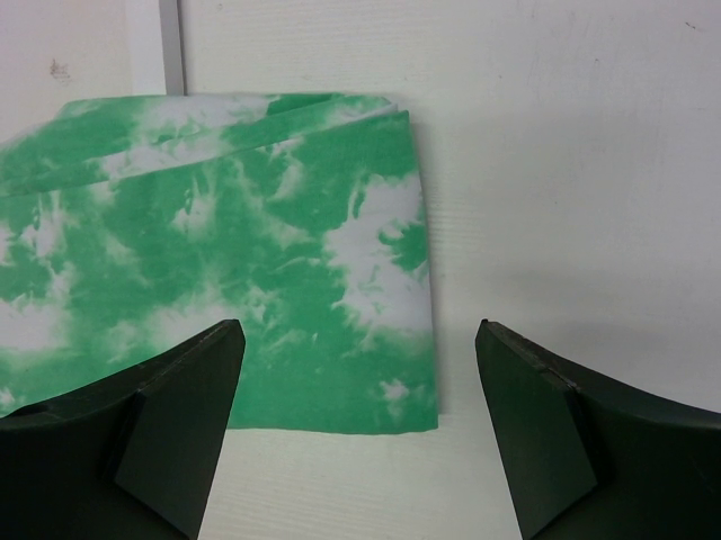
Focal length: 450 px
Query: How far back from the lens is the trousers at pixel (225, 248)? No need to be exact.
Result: 28 cm.
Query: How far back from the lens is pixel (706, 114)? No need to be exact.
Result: 25 cm.
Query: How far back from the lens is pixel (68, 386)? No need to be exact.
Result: 32 cm.
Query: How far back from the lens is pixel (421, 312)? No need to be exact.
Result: 27 cm.
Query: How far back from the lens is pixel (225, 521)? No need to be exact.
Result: 32 cm.
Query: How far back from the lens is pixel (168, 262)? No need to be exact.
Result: 28 cm.
